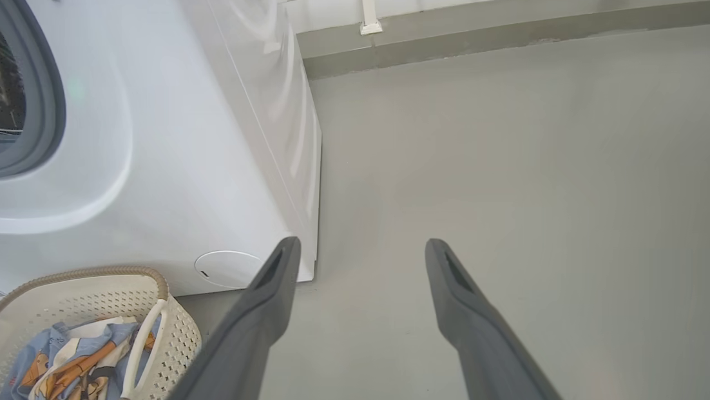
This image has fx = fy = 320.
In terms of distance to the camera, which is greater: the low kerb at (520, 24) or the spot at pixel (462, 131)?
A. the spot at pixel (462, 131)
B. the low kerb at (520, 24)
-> B.
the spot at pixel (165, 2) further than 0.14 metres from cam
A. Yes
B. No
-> A.
